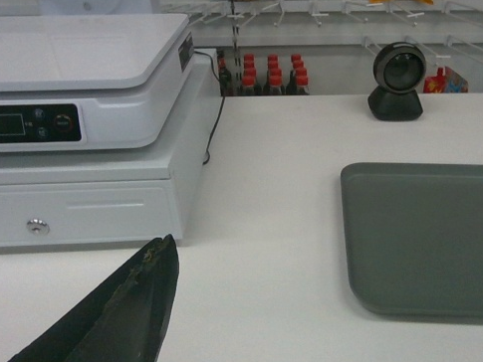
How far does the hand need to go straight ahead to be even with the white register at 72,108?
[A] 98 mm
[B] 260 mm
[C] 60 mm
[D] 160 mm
B
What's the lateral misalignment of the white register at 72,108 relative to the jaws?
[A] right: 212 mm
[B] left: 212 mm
B
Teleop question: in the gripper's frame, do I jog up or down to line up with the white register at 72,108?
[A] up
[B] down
B
